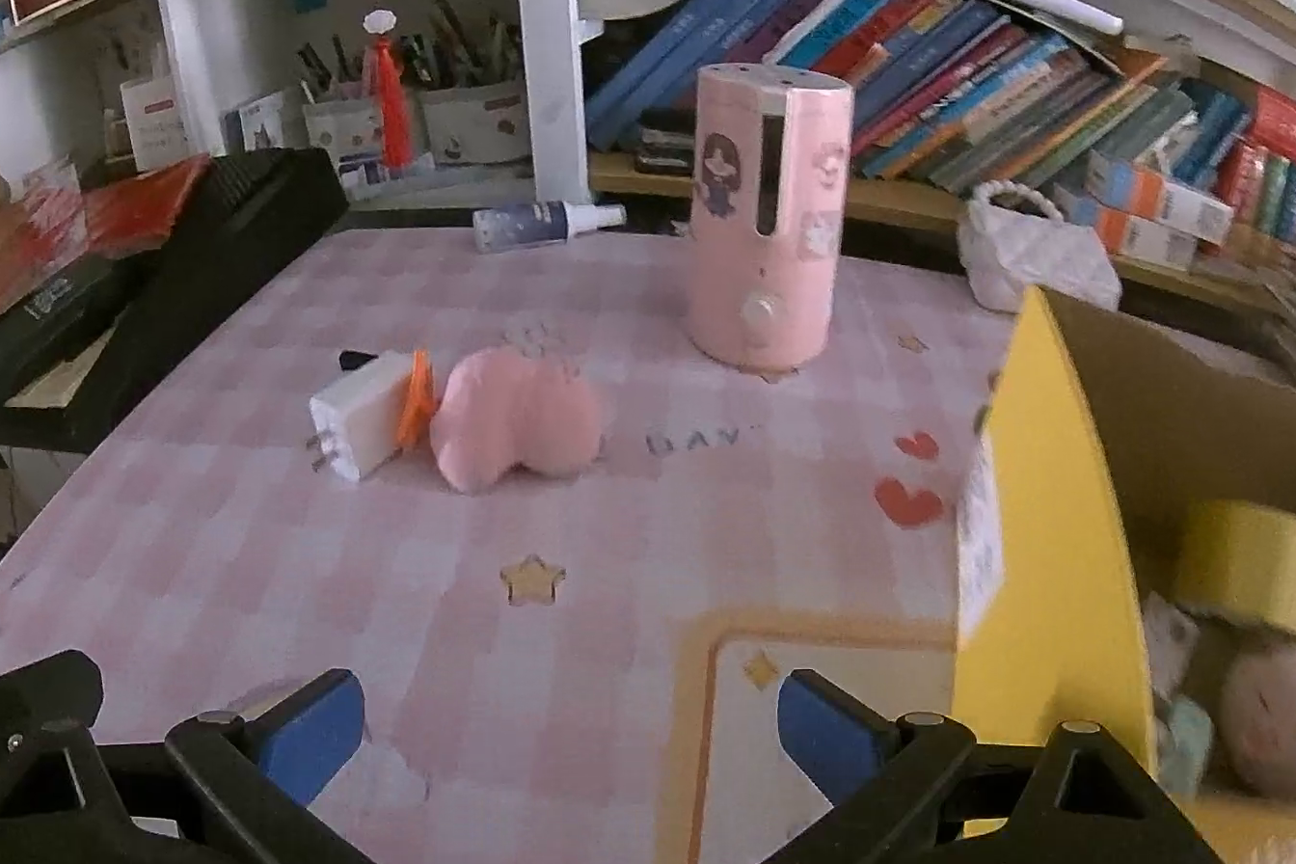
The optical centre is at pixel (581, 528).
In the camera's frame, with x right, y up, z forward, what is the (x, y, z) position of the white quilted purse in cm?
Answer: (32.0, 18.4, 42.6)
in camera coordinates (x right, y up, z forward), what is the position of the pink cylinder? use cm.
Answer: (10.0, 18.0, 30.2)
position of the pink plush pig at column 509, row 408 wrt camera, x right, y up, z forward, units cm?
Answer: (-2.4, 4.4, 31.8)
